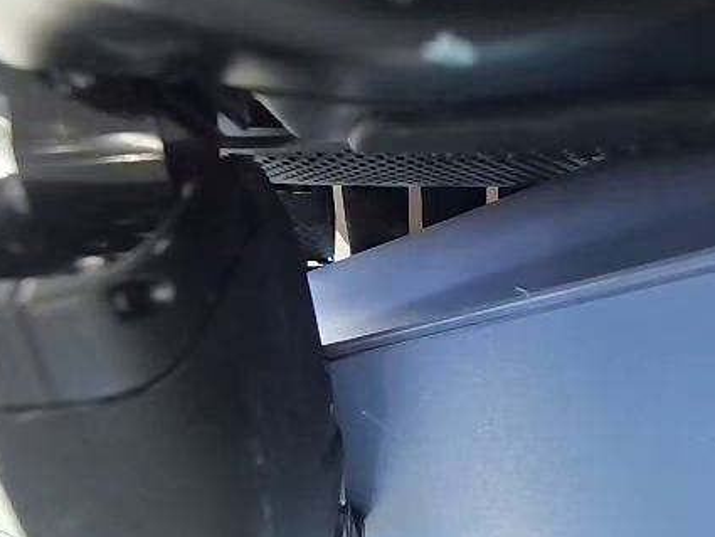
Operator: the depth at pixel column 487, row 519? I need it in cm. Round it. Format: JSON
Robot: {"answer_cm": 9}
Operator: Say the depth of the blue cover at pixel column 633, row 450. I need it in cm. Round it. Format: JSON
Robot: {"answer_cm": 7}
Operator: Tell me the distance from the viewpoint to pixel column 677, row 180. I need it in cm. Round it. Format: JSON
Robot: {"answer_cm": 7}
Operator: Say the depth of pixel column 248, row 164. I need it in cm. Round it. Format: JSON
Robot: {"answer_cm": 6}
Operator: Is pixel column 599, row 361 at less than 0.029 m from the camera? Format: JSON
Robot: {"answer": false}
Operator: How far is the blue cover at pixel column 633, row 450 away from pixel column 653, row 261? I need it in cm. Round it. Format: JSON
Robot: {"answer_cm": 3}
